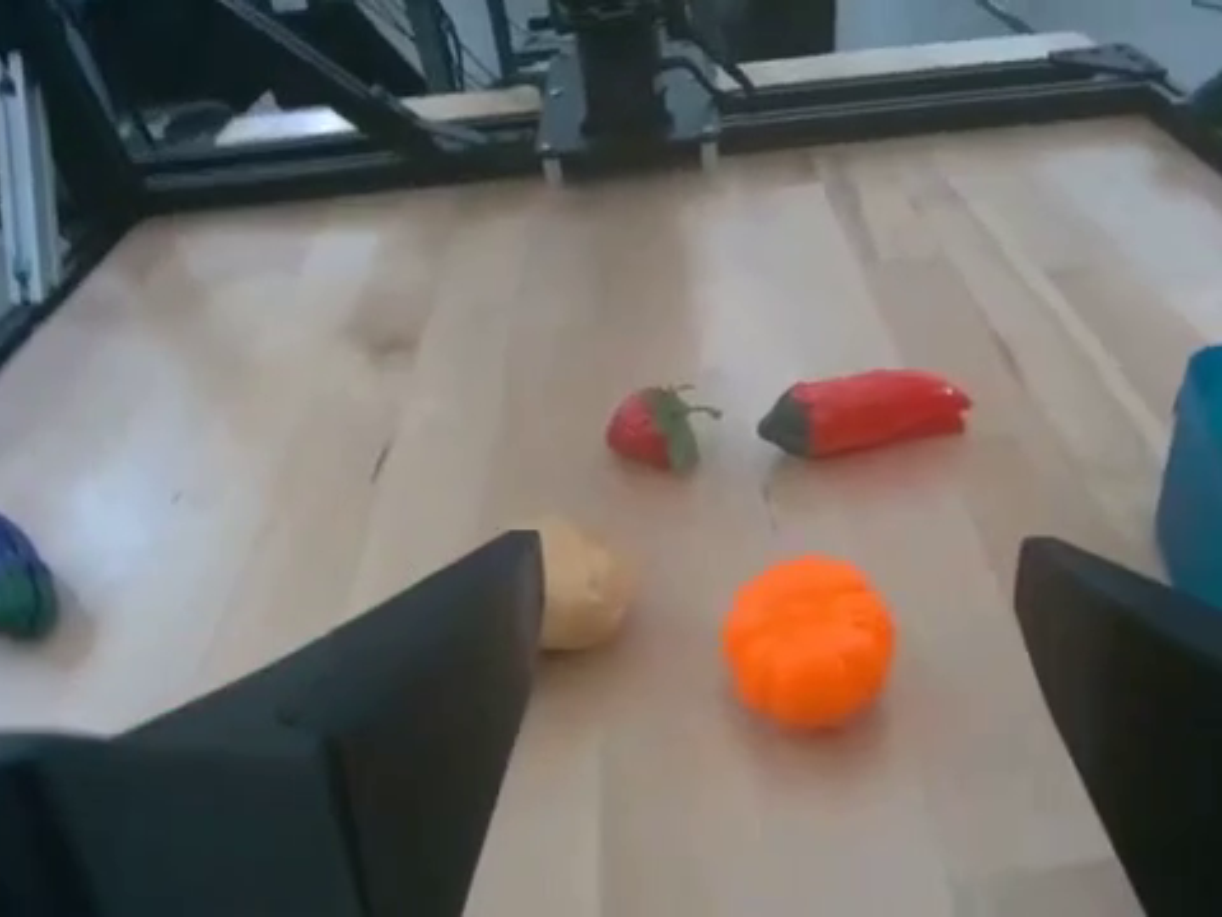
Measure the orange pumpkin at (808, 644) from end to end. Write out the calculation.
True size: about 5.0 cm
Edges: (808, 559), (808, 727)
Apparent size = 727 - 559 = 168 px
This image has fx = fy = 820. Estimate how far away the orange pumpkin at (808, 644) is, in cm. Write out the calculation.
Distance = focal length * true size / apparent size = 820 * 5.0 / 168 = 24.4 cm
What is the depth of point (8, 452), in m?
0.391
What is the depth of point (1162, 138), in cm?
55.2
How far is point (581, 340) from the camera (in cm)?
42.3
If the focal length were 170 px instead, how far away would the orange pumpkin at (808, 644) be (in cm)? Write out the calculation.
Distance = focal length * true size / apparent size = 170 * 5.0 / 168 = 5.1 cm
